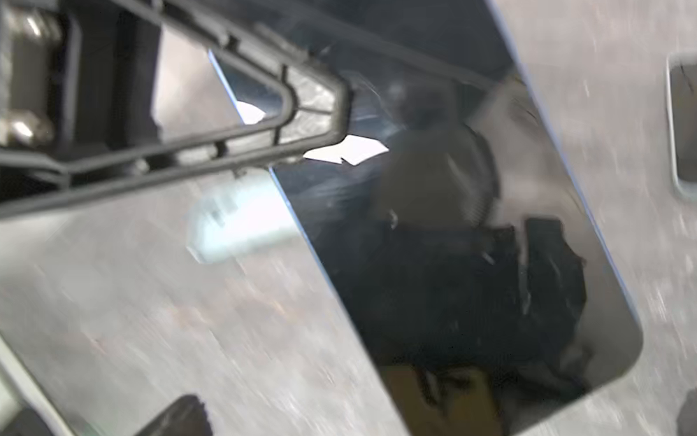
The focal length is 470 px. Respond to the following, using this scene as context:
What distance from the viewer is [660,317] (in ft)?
1.09

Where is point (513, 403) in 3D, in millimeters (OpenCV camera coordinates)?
(45, 46, 126)

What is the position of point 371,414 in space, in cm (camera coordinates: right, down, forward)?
(2.3, 14.2, 39.8)

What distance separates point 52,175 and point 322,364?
34.4 cm

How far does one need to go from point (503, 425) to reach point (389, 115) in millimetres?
83

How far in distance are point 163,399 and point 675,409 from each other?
0.42 metres

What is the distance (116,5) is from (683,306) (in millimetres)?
388

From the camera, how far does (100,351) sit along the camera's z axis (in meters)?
0.55

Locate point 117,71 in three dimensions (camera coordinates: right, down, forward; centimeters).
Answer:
(-5.9, -3.7, 13.6)

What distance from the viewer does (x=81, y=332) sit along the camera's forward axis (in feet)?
1.87

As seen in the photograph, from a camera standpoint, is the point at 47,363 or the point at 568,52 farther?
the point at 47,363

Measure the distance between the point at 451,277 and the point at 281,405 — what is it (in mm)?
344

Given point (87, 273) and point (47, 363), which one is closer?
point (47, 363)

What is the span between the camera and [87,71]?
0.12 metres

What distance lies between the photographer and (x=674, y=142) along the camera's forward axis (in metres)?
0.38

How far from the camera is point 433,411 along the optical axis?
13.1 cm

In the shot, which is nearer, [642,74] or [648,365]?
[648,365]

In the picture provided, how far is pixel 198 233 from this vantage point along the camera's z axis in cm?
56.8

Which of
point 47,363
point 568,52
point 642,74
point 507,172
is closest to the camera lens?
point 507,172

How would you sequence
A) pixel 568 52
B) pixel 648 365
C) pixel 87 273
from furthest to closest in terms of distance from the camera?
pixel 87 273, pixel 568 52, pixel 648 365

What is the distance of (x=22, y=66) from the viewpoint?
0.374 feet

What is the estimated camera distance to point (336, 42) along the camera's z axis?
122mm

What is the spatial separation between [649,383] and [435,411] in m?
0.28
